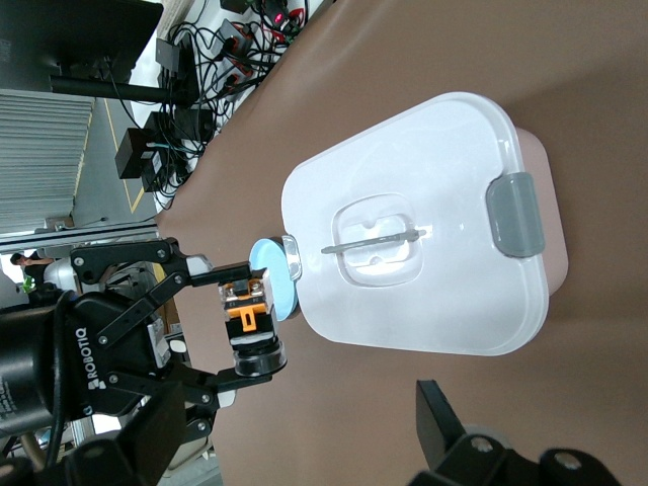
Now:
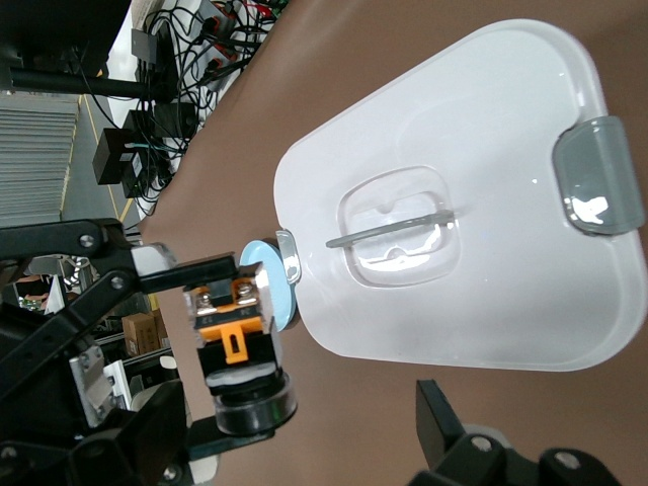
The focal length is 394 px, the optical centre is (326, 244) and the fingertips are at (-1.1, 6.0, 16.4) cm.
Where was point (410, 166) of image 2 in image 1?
[388, 193]
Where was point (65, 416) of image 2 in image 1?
[144, 360]
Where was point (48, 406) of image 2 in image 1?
[134, 353]
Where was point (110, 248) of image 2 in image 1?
[174, 258]
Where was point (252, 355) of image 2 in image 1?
[259, 326]
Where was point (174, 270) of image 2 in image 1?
[212, 273]
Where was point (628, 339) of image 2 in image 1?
[532, 334]
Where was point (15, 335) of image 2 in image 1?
[117, 309]
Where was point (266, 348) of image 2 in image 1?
[268, 323]
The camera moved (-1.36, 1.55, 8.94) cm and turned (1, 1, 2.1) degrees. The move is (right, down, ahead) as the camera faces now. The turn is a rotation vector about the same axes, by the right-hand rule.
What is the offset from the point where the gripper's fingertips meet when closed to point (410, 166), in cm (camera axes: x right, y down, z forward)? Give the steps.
Match in image 1: (388, 193)
Lens distortion: small
With the camera's turn undone = (388, 193) rotated by (-1, -1, -2.1) degrees = (379, 198)
Disparity in y = 198 − 166 = 32 px
Pixels from centre = 198 − 244 = -46 px
Depth = (focal length × move down − pixels from centre × move ahead) ÷ disparity = (394 × 1.55 − (-46) × 8.94) ÷ 32 = (610.7 − (-411.24)) ÷ 32 = 1021.94 ÷ 32 = 31.9 cm
Right of the camera = (x − centre x) × depth ÷ focal length = (410 − 326) × 31.9 ÷ 394 = 6.8 cm
Down from the camera = (y − centre y) × depth ÷ focal length = (166 − 244) × 31.9 ÷ 394 = -6.3 cm
Offset = (right, down, depth) − fingertips = (6.8, -6.3, 31.9) − (-1.1, 6.0, 16.4) = (7.9, -12.3, 15.5) cm
If I closed now, would that point be between the fingertips? no
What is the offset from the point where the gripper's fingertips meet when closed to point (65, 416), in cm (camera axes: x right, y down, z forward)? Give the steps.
Match in image 1: (144, 360)
Lens distortion: small
With the camera's turn undone = (144, 360) rotated by (-1, -1, -2.1) degrees = (139, 375)
Disparity in x = 139 − 65 = 74 px
Pixels from centre = 139 − 326 = -187 px
Depth = (focal length × move right − pixels from centre × move ahead) ÷ disparity = (394 × (-1.36) − (-187) × 8.94) ÷ 74 = (-535.84 − (-1671.78)) ÷ 74 = 1135.94 ÷ 74 = 15.4 cm
Right of the camera ≈ -10.4 cm
Down from the camera ≈ 6.8 cm
Offset = (right, down, depth) − fingertips = (-10.4, 6.8, 15.4) − (-1.1, 6.0, 16.4) = (-9.3, 0.8, -1.0) cm
If I closed now, would that point be between the fingertips? no
